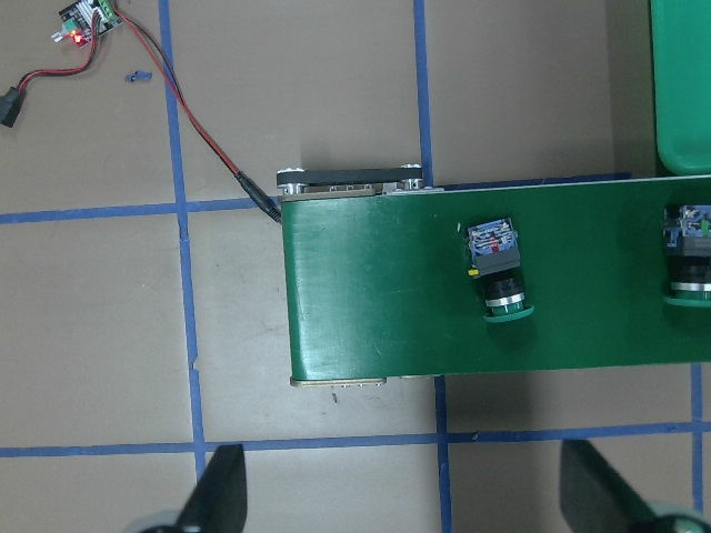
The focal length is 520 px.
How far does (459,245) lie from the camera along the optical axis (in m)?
0.417

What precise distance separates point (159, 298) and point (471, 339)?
0.994 feet

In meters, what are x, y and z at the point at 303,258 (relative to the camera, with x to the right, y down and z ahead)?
(-0.045, -0.009, 0.424)

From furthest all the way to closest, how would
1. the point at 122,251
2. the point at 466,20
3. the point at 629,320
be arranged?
1. the point at 122,251
2. the point at 466,20
3. the point at 629,320

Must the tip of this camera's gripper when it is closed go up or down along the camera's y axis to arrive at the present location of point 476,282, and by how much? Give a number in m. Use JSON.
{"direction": "up", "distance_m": 0.046}

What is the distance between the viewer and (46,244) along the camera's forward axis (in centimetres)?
51.1

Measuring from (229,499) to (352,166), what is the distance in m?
0.393

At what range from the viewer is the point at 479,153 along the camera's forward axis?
1.582 feet

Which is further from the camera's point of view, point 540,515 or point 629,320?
point 540,515

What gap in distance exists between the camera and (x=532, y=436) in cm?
49.4

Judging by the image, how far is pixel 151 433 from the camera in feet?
1.697

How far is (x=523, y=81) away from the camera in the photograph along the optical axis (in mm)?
476

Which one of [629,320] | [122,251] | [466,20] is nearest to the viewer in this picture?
[629,320]

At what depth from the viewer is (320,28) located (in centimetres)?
48.3

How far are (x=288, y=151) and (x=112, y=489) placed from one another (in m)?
0.384

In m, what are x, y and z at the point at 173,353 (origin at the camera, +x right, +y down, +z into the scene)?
(-0.183, 0.084, 0.511)

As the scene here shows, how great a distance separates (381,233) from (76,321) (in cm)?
32.6

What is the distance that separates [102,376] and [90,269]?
0.109 metres

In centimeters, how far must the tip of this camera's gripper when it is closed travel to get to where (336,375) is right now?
27.0

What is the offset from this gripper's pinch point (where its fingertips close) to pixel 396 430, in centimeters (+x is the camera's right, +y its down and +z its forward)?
(2.4, 10.0, 34.1)

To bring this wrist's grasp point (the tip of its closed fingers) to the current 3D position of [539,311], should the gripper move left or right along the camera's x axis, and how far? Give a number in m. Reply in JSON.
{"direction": "right", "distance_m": 0.133}

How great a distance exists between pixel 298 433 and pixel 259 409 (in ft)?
0.149

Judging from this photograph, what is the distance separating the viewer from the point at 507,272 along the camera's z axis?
0.407 meters

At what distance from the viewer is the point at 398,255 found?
1.378 feet

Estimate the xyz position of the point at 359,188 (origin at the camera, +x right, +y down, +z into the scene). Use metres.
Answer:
(0.001, -0.069, 0.442)

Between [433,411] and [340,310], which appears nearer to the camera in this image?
[340,310]

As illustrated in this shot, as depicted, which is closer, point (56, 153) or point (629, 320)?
point (629, 320)
